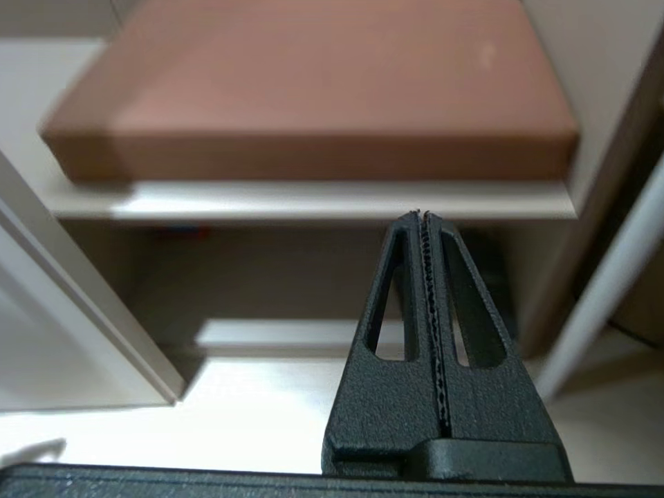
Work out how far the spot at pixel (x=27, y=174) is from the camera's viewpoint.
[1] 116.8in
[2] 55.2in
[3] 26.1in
3
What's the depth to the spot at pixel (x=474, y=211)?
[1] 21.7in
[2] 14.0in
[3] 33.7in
1
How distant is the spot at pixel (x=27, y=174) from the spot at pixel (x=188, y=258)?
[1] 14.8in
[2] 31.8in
1
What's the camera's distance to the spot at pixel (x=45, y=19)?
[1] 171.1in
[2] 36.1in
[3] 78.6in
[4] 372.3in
2
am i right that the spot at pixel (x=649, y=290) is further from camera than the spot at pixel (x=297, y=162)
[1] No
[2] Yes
2
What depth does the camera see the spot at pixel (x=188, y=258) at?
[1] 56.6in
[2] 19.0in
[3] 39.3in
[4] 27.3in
3
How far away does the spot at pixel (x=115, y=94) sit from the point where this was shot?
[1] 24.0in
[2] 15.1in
1
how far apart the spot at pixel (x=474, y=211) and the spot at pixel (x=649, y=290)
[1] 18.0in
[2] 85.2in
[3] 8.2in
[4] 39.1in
1
